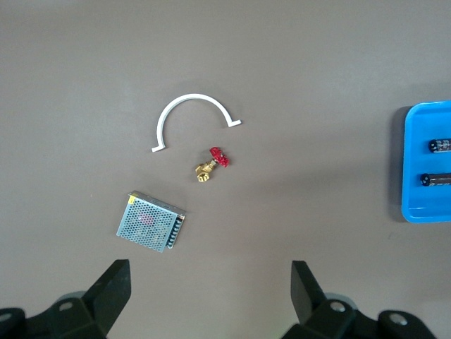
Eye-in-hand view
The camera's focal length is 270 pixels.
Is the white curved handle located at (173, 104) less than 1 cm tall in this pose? Nope.
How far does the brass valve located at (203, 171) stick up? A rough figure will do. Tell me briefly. Its top is 4 cm up.
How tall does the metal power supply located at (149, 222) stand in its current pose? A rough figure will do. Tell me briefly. It stands 4 cm high.
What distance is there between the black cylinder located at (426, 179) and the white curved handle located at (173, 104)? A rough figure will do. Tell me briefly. Straight line: 58 cm.
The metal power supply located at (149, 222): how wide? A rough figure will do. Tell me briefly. Just about 12 cm.
